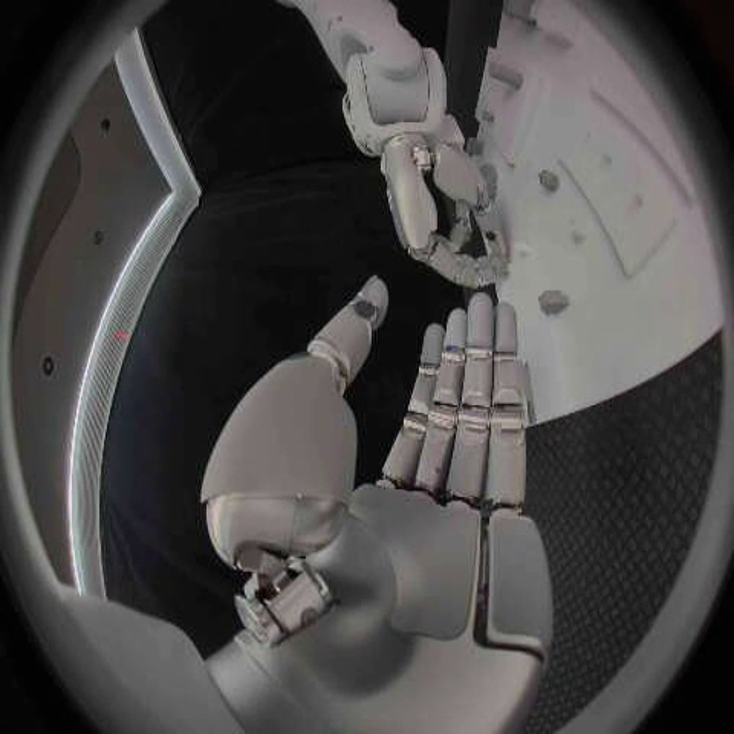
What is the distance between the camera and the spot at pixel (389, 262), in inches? 28.8 inches
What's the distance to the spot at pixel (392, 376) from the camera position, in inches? 24.2 inches
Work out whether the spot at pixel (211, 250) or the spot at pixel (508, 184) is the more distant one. the spot at pixel (211, 250)
